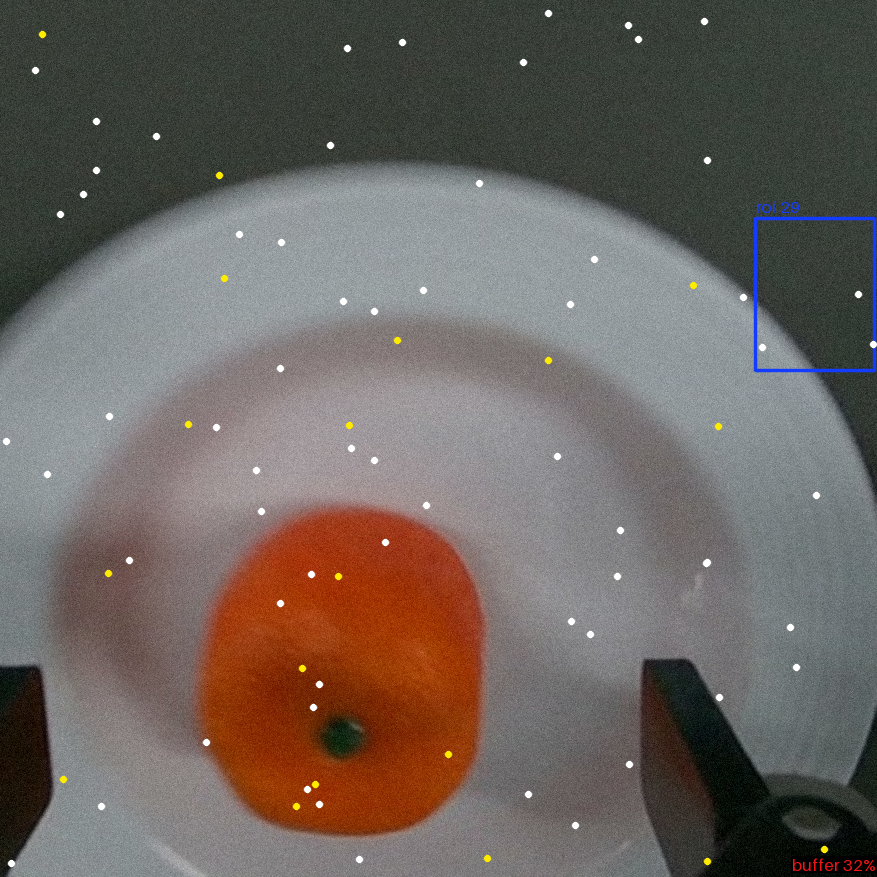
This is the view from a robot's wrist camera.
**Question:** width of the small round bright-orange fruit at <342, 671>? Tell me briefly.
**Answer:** Somewhere near 57 mm.

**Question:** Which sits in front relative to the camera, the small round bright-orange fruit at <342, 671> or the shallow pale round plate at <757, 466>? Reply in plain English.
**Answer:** The small round bright-orange fruit, by the look of it.

